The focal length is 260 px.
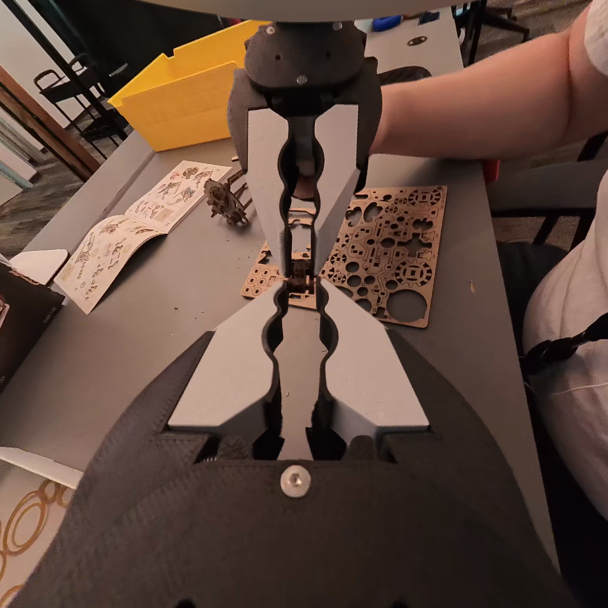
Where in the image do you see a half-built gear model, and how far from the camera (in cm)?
(227, 203), 31.5 cm

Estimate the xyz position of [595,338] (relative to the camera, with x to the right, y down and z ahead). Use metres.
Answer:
(0.181, 0.022, 0.159)

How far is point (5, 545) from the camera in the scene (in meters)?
0.20

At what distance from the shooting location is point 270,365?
0.08 m

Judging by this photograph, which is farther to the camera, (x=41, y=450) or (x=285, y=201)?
(x=41, y=450)

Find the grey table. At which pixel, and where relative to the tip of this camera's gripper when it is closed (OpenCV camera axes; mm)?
[158,316], offset (-166, 28, 140)

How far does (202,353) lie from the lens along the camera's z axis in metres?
0.09

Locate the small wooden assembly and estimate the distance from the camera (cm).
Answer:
[298,279], 14.0 cm

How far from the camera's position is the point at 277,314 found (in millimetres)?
103

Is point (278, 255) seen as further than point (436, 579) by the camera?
Yes

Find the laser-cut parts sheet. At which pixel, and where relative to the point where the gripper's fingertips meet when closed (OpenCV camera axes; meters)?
(388, 250), offset (0.082, -0.037, 0.093)

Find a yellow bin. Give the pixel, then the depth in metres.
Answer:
[178, 104], 0.443 metres

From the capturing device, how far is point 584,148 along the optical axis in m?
0.59

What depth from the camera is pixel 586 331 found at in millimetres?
163

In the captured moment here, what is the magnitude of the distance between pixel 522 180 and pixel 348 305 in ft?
1.47

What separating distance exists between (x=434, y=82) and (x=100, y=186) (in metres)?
0.64

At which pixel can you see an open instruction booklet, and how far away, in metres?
[138,227], 0.384 metres

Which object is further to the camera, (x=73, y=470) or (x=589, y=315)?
(x=73, y=470)

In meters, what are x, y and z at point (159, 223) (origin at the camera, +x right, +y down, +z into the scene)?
(-0.222, -0.124, 0.391)

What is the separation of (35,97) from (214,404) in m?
5.58

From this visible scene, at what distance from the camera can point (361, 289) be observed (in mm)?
236

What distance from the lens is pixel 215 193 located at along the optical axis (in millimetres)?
309

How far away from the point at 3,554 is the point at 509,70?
578mm
